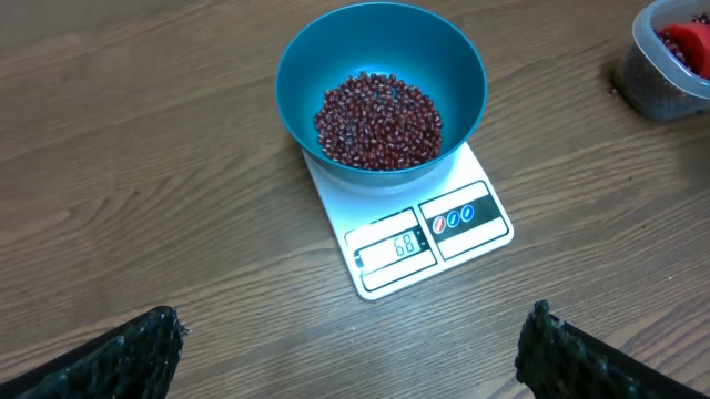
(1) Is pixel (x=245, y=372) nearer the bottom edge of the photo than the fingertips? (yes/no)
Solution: yes
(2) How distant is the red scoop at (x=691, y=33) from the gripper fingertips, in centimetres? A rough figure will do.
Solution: 44 cm
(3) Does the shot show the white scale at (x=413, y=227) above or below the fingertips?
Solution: above
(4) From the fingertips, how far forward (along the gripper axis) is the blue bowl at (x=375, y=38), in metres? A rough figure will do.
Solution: 0.30 m
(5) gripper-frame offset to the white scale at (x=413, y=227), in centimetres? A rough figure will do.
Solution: 5 cm to the right; 9 cm down; 21 cm forward
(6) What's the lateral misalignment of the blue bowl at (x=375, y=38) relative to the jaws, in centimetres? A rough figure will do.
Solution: 2 cm to the right
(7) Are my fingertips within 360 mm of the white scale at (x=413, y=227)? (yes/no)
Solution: yes
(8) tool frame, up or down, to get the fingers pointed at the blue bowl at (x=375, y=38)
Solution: up
